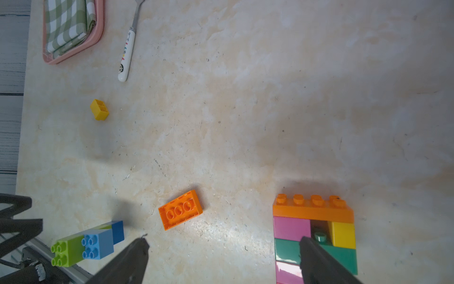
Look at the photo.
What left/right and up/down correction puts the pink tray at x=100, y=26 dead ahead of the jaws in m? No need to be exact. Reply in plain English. Slide 0.24m to the left and 0.15m up.
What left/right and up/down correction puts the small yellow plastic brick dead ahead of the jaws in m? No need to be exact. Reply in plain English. Slide 0.23m to the left and 0.02m up.
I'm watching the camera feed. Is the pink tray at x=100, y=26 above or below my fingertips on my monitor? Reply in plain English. The pink tray at x=100, y=26 appears above the fingertips in the photo.
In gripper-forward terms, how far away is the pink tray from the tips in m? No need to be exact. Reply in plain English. 0.31m more.
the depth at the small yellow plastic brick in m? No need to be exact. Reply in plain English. The camera is 0.29m from the small yellow plastic brick.
